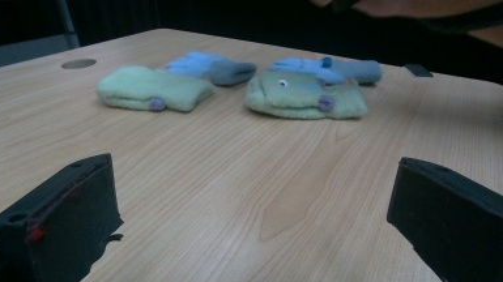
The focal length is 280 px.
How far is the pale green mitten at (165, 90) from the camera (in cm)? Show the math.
Physical span ≈ 11.7 cm
Edge pixels: (98, 84), (210, 95)
Apparent span = sqrt((210 - 98)^2 + (95 - 84)^2) = 113 px
Depth = focal length * physical span / apparent span = 280 * 11.7 / 113 = 29.0 cm
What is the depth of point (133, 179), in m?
0.20
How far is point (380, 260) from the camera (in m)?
0.15
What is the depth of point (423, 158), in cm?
22.2
